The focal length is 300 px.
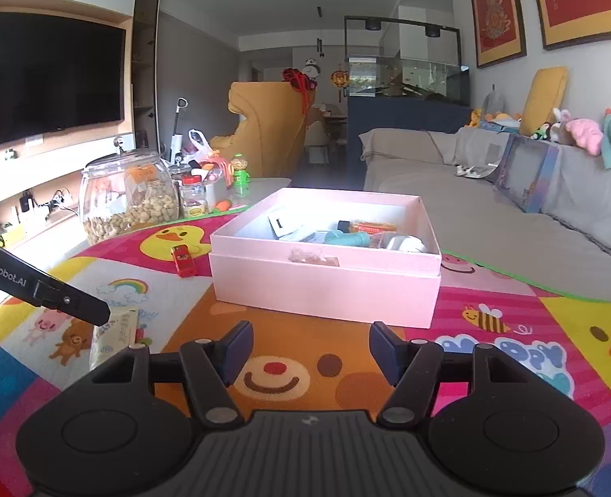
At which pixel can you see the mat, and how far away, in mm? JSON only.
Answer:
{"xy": [507, 306], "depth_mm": 260}

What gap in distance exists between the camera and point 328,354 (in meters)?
0.210

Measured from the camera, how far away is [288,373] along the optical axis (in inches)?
7.65

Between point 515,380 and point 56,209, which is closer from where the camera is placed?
point 515,380

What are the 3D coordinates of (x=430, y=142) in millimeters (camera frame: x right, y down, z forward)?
(845, -724, 1828)

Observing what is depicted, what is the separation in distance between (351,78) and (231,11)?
3.036 meters

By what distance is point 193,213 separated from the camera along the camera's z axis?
0.849 meters

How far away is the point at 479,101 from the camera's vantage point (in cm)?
176.1

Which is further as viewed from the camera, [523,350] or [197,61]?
[197,61]

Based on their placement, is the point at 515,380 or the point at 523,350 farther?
the point at 523,350

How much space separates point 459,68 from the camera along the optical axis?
1898 mm

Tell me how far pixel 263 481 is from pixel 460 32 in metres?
2.968

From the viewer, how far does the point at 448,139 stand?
1.784 metres

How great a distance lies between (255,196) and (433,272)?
1.034 m

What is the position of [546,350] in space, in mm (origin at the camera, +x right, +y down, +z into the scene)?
(222, 92, 197)

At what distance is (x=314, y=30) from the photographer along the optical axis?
445.0 cm

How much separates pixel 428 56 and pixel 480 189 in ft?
9.071

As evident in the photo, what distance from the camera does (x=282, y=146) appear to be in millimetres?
2065
